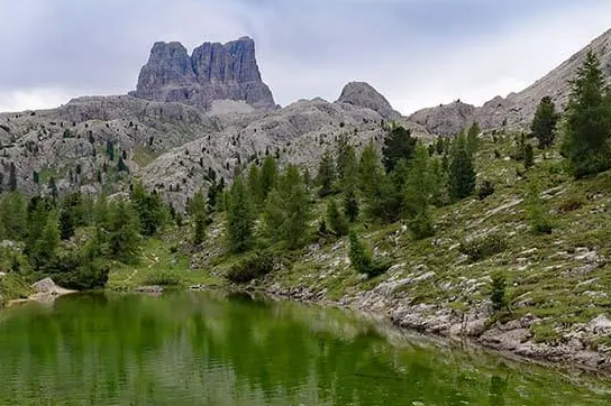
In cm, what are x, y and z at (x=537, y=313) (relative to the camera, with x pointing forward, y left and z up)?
(4304, -1727, -837)

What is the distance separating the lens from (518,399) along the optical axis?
28.6 meters

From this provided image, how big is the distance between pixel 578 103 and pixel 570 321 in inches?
1774

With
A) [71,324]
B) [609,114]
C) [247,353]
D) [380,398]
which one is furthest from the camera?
[609,114]

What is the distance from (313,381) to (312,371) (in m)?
2.82

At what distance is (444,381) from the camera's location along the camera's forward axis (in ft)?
107

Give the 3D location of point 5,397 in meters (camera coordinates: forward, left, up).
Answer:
(27.79, 15.78, -10.24)

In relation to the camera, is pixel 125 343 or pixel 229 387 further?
pixel 125 343

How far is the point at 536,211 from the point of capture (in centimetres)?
6400

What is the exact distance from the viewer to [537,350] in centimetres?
3953

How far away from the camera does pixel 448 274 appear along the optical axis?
2462 inches

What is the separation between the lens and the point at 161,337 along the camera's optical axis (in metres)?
51.5

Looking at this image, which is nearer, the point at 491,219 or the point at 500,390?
the point at 500,390

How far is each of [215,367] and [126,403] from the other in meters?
10.4

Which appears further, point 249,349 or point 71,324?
point 71,324

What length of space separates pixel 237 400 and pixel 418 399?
9.26 m

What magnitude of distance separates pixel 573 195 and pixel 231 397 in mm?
54455

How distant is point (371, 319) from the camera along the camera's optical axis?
6270 cm

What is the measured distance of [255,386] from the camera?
31.7m

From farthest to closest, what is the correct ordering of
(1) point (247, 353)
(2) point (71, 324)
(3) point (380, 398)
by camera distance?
(2) point (71, 324) → (1) point (247, 353) → (3) point (380, 398)

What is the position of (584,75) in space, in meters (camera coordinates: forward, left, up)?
(78.94, -37.19, 16.95)

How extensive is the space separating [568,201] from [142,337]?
5017 centimetres

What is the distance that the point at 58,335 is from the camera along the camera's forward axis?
51.0 metres
